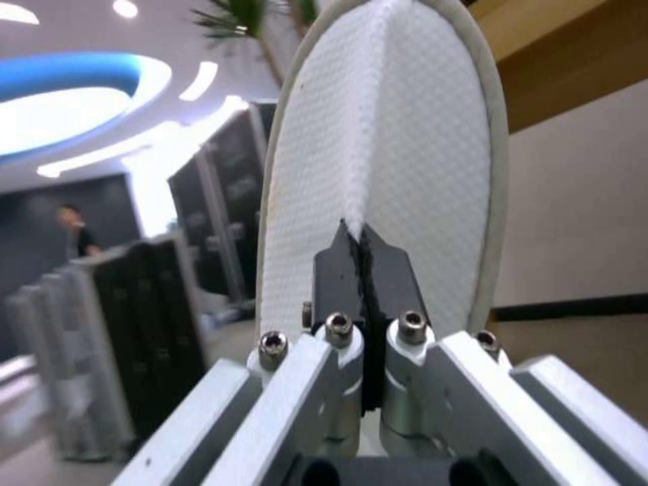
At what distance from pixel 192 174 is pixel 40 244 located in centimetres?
306.0

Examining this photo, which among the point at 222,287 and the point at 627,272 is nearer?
the point at 627,272

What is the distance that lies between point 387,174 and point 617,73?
3.232ft

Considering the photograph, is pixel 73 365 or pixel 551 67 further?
pixel 73 365

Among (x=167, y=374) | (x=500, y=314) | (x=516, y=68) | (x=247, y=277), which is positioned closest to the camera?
(x=516, y=68)

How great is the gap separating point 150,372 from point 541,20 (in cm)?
165.2

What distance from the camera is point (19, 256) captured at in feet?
13.816

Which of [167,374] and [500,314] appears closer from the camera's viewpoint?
[500,314]

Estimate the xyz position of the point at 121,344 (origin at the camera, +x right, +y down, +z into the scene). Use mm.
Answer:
(-861, 324, 1370)

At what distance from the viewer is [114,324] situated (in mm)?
1353

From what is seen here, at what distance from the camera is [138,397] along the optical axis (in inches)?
55.40

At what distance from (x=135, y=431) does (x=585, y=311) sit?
179.0cm

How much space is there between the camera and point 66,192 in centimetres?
459.5

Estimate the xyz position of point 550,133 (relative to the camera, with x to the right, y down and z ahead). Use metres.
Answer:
(0.797, -0.287, 1.140)

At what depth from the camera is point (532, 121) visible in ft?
3.064

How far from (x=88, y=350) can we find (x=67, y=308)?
0.515 ft

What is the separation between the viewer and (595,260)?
1.108m

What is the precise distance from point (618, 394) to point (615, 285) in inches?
15.87

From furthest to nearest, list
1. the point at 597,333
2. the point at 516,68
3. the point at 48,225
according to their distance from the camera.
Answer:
the point at 48,225 → the point at 597,333 → the point at 516,68

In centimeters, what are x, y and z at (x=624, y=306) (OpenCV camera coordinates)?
(99.0, 15.9, 106.5)

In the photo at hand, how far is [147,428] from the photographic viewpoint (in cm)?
143.5

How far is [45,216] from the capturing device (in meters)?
4.373

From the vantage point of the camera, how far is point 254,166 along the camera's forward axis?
2.631m
